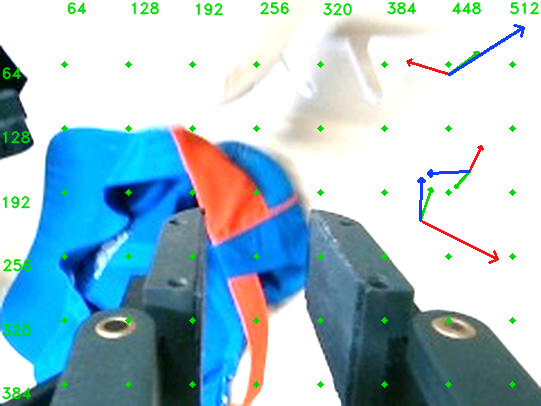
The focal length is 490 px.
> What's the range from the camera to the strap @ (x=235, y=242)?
roughly 230 mm
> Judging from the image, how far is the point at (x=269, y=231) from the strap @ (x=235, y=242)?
roughly 18 mm
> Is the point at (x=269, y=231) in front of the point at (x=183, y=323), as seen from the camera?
no
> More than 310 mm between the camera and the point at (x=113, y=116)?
no
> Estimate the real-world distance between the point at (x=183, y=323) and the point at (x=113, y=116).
roughly 114 mm
